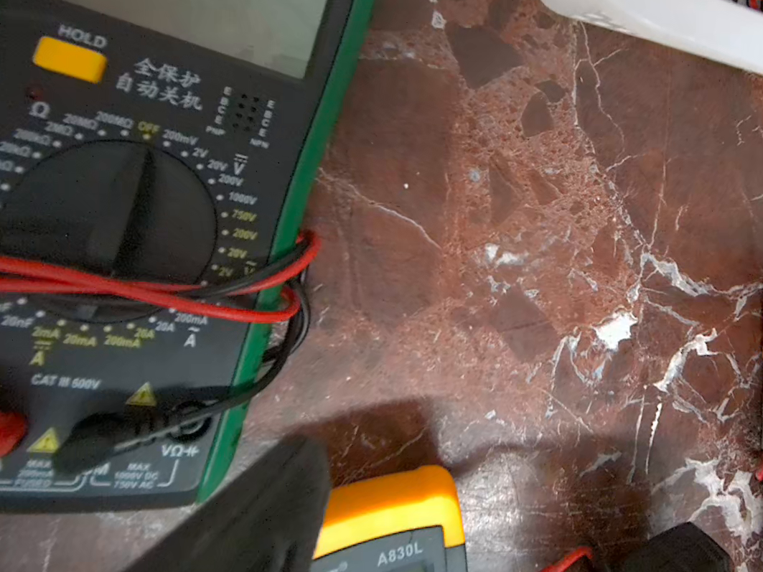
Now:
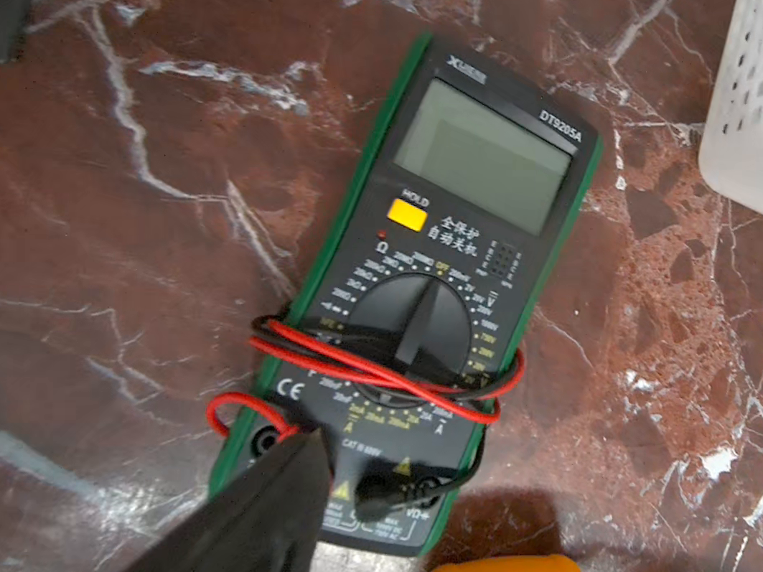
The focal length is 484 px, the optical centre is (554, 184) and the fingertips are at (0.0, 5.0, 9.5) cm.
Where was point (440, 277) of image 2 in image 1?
[148, 143]
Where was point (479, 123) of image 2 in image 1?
out of view
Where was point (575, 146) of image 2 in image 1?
out of view
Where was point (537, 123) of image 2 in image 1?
out of view
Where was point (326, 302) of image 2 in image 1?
out of view
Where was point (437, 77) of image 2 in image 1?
out of view
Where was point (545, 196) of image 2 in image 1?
[303, 26]
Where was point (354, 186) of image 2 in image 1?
out of view
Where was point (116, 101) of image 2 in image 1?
out of view
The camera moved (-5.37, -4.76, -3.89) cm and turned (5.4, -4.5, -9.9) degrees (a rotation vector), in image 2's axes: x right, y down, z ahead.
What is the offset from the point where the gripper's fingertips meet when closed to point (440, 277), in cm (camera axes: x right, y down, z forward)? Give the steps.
Same point in image 1: (148, 143)
Lens distortion: small
With the camera's turn undone = (148, 143) rotated by (-5.4, 4.5, 9.9) degrees = (220, 128)
Disparity in x = 220 − 440 = -220 px
Pixels from centre = 220 − 554 = -334 px
Depth = (focal length × move right − pixels from centre × move ahead) ÷ disparity = (484 × (-5.37) − (-334) × (-3.89)) ÷ (-220) = (-2599.08 − 1299.26) ÷ (-220) = -3898.34 ÷ (-220) = 17.7 cm
Right of the camera ≈ -4.2 cm
Down from the camera ≈ 3.2 cm
Offset = (right, down, depth) − fingertips = (-4.2, 3.2, 17.7) − (0.0, 5.0, 9.5) = (-4.2, -1.8, 8.2) cm
If I closed now, would that point be between the fingertips? no
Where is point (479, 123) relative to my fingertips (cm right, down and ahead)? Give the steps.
Same point in image 1: out of view, so can't triangulate
Depth by eye ≈ 18.8 cm
Right of the camera = (x − centre x) × depth ÷ focal length = (479 − 554) × 18.8 ÷ 484 = -2.9 cm
Down from the camera = (y − centre y) × depth ÷ focal length = (123 − 184) × 18.8 ÷ 484 = -2.4 cm
Offset = (right, down, depth) − fingertips = (-2.9, -2.4, 18.8) − (0.0, 5.0, 9.5) = (-2.9, -7.4, 9.3) cm
If I closed now, would that point be between the fingertips? no
